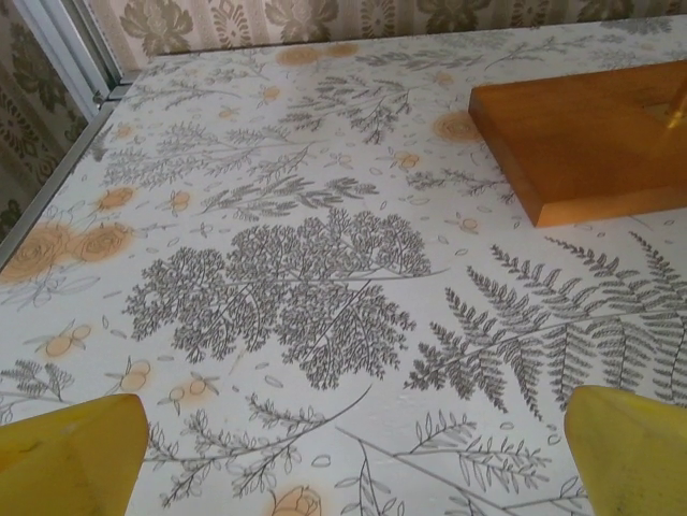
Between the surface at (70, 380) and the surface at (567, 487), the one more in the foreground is the surface at (567, 487).
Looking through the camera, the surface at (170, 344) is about 19.6 cm away.
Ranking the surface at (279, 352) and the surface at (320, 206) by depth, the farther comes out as the surface at (320, 206).
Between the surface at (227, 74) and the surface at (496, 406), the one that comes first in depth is the surface at (496, 406).
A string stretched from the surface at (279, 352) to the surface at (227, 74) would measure 28.5 cm.
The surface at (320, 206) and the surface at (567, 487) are 17.8 cm apart.
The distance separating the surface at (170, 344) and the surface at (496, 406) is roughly 14.7 cm.
